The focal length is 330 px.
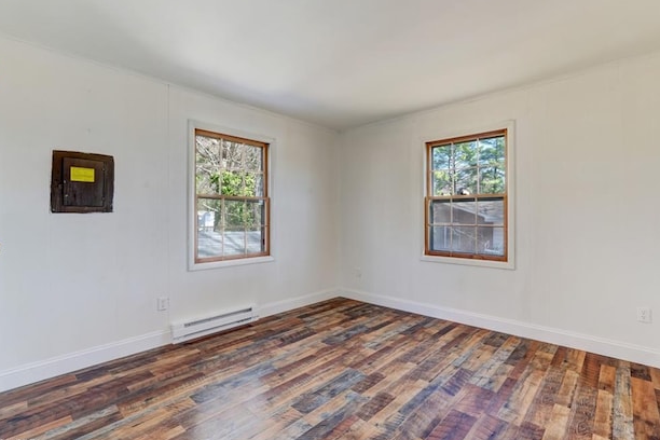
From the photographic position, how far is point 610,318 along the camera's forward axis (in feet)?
9.50

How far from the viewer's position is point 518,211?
3409 mm

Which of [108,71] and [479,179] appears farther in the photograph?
[479,179]

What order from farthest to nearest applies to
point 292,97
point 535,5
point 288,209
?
point 288,209 → point 292,97 → point 535,5

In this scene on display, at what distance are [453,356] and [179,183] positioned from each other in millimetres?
3093

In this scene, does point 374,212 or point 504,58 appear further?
point 374,212

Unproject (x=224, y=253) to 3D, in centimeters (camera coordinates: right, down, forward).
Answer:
(-121, 39, 383)

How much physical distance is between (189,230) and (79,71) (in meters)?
1.62

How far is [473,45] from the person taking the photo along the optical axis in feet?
8.34

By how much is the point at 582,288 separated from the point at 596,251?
0.36 m

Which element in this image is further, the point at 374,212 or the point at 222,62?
the point at 374,212

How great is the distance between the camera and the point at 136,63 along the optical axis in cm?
287

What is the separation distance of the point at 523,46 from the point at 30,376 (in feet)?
14.9

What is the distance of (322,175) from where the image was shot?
491 cm

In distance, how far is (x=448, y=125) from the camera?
3.93m

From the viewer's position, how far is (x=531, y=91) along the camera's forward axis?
3303 mm

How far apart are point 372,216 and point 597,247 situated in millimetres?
2543

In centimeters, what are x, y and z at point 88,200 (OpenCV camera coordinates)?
(-202, -17, 280)

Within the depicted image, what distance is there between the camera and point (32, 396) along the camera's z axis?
2.33 metres

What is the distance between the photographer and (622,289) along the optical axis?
112 inches

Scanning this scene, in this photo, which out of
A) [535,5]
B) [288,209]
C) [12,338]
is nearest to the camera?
[535,5]

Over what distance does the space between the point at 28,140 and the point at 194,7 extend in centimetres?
167

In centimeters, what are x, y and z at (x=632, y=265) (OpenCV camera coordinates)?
(259, 39, 279)
